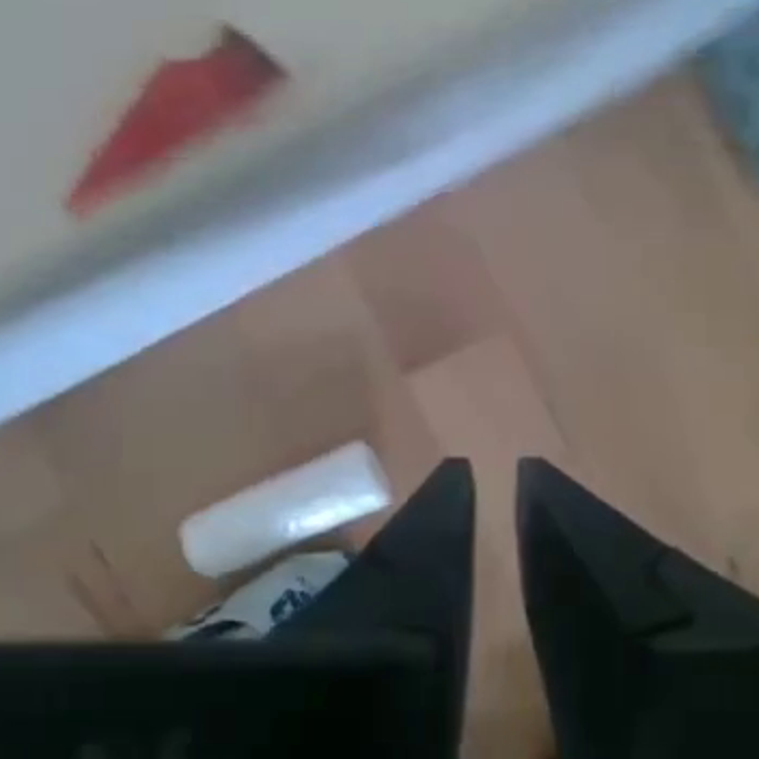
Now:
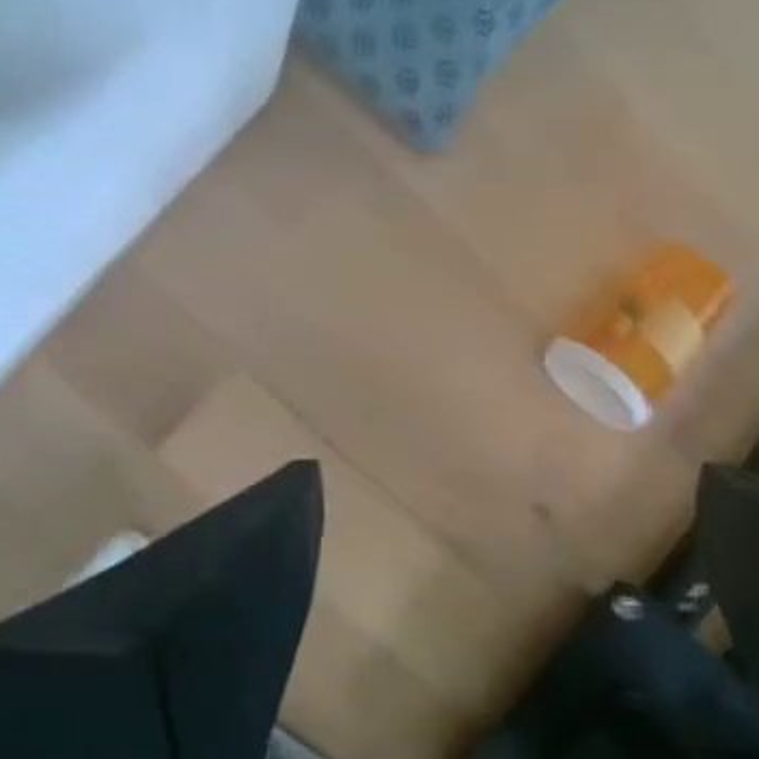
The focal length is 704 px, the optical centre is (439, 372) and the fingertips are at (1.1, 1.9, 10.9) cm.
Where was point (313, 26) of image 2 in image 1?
[712, 38]
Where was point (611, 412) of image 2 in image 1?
out of view
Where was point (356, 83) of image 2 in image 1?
[729, 104]
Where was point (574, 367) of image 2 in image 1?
out of view
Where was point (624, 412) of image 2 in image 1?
out of view
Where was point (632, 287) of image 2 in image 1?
out of view
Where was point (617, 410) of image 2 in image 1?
out of view
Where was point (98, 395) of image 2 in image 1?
[377, 312]
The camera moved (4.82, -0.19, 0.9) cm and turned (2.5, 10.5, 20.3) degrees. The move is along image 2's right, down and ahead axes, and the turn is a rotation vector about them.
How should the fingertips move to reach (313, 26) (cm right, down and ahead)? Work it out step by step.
Same point in image 1: (712, 38)
Lens distortion: small
Without the rotation = (712, 38) rotated by (-2.5, -10.5, -20.3) degrees = (453, 38)
Parallax in x = 453 - 313 = 140 px
Pixels from centre = 453 - 439 = 14 px
Depth = (focal length * move right - pixels from centre * move ahead) / parallax = (704 * 4.82 - 14 * 0.9) / 140 = (3393.28 - 12.6) / 140 = 3380.68 / 140 = 24.1 cm
Right of the camera = (x - centre x) * depth / focal length = (313 - 439) * 24.1 / 704 = -4.3 cm
Down from the camera = (y - centre y) * depth / focal length = (26 - 372) * 24.1 / 704 = -11.8 cm
From the fingertips = (right, down, depth) - fingertips = (-4.3, -11.8, 24.1) - (1.1, 1.9, 10.9) = (-5.4, -13.7, 13.2) cm
Between the fingers? no
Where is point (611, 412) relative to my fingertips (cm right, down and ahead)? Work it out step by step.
Same point in image 1: out of view, so can't triangulate
Estimated depth ~ 29.4 cm
Right of the camera = (x - centre x) * depth / focal length = (611 - 439) * 29.4 / 704 = 7.2 cm
Down from the camera = (y - centre y) * depth / focal length = (412 - 372) * 29.4 / 704 = 1.7 cm
From the fingertips = (right, down, depth) - fingertips = (7.2, 1.7, 29.4) - (1.1, 1.9, 10.9) = (6.1, -0.2, 18.5) cm
Between the fingers? no
